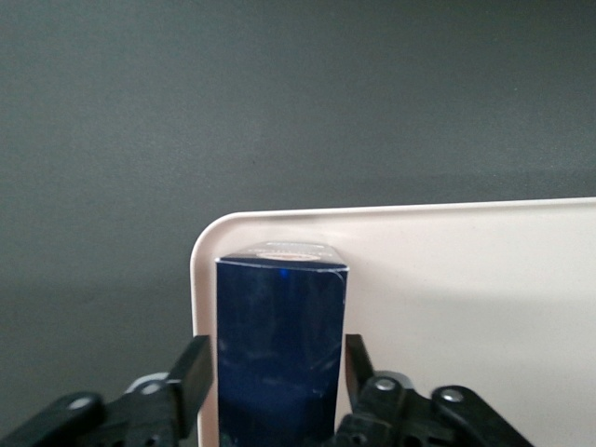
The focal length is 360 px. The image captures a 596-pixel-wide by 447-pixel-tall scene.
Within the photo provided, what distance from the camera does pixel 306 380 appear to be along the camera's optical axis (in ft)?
0.438

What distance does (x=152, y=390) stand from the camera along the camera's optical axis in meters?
0.111

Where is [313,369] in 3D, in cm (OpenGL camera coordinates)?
(0.5, -5.2, -13.3)

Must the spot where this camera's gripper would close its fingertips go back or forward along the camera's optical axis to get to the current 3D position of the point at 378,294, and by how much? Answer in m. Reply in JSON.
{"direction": "forward", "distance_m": 0.061}

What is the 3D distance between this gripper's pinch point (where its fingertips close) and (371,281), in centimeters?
8.5

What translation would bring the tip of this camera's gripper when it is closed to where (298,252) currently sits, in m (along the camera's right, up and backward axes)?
(0.011, 0.039, -0.029)

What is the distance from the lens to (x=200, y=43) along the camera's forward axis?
8.92 inches

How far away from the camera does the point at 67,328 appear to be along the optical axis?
23.2cm

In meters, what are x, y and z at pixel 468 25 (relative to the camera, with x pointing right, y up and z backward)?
(0.104, 0.126, -0.223)

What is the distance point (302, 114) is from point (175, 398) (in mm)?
173

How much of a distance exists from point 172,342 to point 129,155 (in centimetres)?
12.3

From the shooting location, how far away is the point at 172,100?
22.8 cm

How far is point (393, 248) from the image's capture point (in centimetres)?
22.4

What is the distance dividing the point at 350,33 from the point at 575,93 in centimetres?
14.4

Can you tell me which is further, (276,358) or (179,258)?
(179,258)

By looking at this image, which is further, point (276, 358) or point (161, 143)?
point (161, 143)

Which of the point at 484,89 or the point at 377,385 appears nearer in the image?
the point at 377,385

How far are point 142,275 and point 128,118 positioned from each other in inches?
3.94

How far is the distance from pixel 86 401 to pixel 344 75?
20.9 cm

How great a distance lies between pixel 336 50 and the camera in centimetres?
22.4

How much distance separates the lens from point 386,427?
3.43 inches

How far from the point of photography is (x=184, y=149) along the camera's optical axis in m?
0.228

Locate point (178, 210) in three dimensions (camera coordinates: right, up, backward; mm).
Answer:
(-78, 11, -229)

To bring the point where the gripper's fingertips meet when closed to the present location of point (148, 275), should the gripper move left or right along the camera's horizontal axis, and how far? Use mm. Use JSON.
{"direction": "left", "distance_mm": 85}
